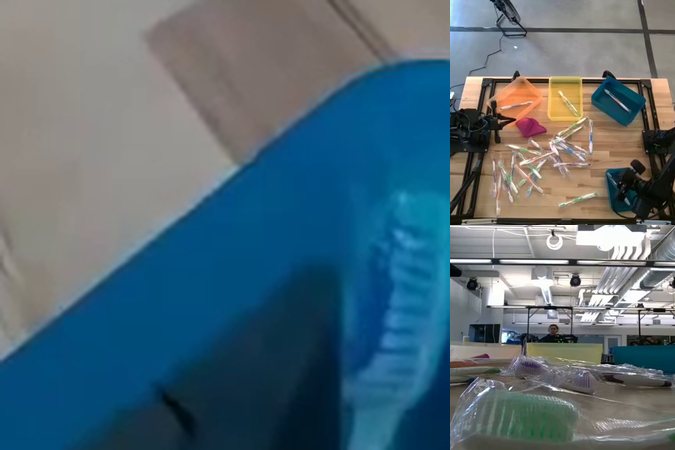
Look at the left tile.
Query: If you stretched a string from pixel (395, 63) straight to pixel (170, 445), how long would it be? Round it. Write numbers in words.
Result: fourteen centimetres
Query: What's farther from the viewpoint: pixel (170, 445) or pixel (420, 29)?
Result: pixel (420, 29)
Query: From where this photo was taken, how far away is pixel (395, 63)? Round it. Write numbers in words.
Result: twenty centimetres
